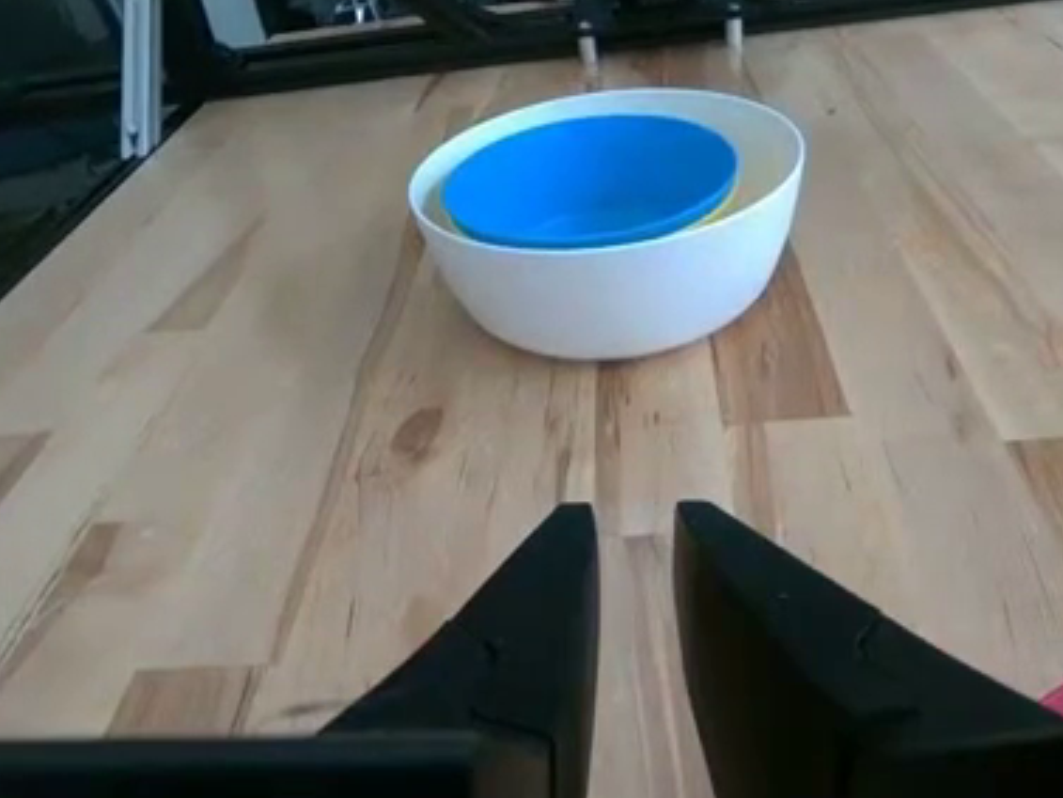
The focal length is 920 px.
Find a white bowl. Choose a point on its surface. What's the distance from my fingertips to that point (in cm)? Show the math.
Where the fingertips would meet: pixel (639, 537), depth: about 10.9 cm
White bowl: pixel (618, 303), depth: about 32.4 cm
Ahead = object depth - fingertip depth = 32.4 - 10.9 = 21.5 cm
Right of the fingertips: about 1.4 cm
Down from the fingertips: about -4.6 cm
Total distance = sqrt(ahead^2 + right^2 + down^2) = sqrt(21.5^2 + 1.4^2 + (-4.6)^2) = 22.0 cm
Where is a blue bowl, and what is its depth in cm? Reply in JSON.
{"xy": [593, 181], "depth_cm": 41.8}
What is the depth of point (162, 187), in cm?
58.0
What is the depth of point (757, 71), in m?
0.60
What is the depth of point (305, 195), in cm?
53.8
